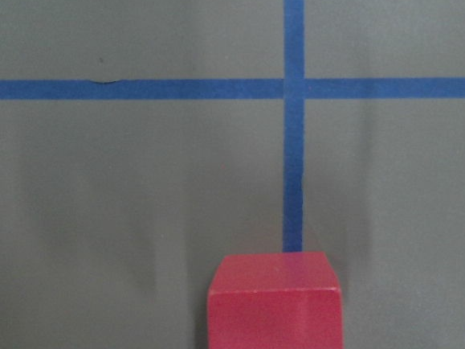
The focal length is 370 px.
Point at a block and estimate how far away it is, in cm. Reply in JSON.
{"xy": [271, 301], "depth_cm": 13.6}
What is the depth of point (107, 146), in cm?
19.1
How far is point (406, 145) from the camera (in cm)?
18.3
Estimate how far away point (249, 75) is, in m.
0.186
